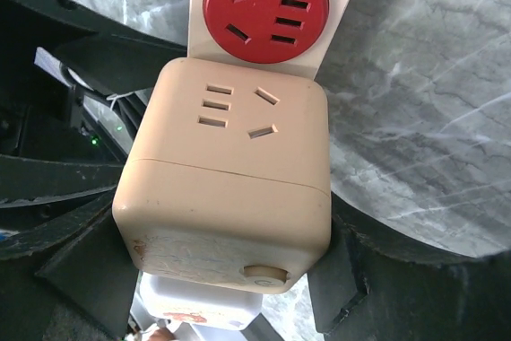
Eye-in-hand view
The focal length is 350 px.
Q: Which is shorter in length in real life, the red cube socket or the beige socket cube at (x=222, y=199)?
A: The red cube socket.
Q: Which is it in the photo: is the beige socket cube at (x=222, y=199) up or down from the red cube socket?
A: Down.
